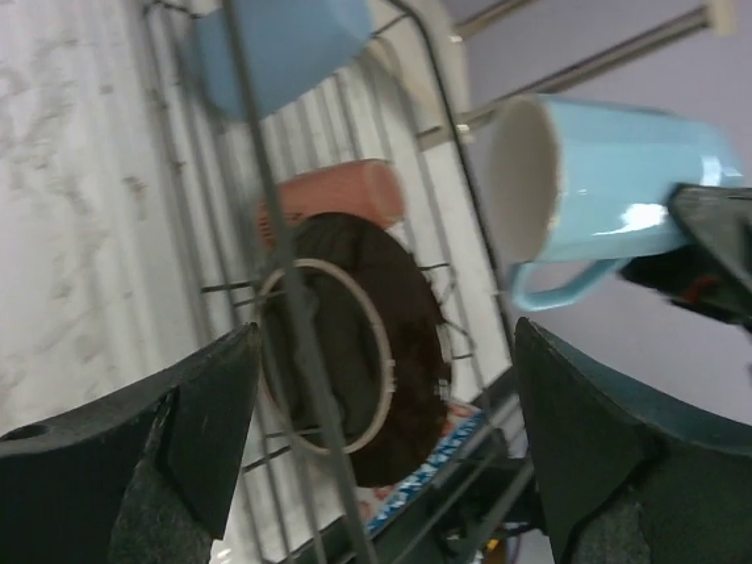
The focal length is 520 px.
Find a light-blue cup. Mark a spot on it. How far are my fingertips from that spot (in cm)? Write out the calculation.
Where the fingertips would meet: pixel (385, 336), depth ≈ 14.9 cm
Light-blue cup: pixel (581, 174), depth ≈ 22.1 cm
Forward = object depth − fingertip depth = 22.1 − 14.9 = 7.2 cm
Right of the fingertips ≈ 8.3 cm
Down from the fingertips ≈ -6.0 cm
Total distance = √(forward² + right² + down²) = √(7.2² + 8.3² + (-6.0)²) = 12.5 cm
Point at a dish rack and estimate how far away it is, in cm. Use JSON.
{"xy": [224, 164], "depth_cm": 37.3}
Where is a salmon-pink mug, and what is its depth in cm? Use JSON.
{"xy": [362, 187], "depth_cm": 31.8}
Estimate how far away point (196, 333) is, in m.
0.32
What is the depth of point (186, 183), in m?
0.34
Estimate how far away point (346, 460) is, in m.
0.23
